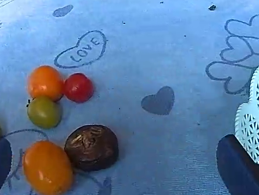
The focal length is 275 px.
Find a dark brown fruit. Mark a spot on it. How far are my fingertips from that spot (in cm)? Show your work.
Where the fingertips would meet: pixel (113, 139), depth ~ 12.9 cm
Dark brown fruit: pixel (91, 146), depth ~ 19.6 cm
Forward = object depth - fingertip depth = 19.6 - 12.9 = 6.7 cm
Right of the fingertips ~ -1.6 cm
Down from the fingertips ~ 2.5 cm
Total distance = sqrt(forward**2 + right**2 + down**2) = sqrt(6.7**2 + (-1.6)**2 + 2.5**2) = 7.3 cm
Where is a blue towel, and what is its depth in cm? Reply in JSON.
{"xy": [159, 21], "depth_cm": 36.7}
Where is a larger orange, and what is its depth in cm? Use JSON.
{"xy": [48, 167], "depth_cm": 17.7}
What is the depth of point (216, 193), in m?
0.170
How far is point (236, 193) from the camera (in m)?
0.088
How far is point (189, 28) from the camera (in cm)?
34.2
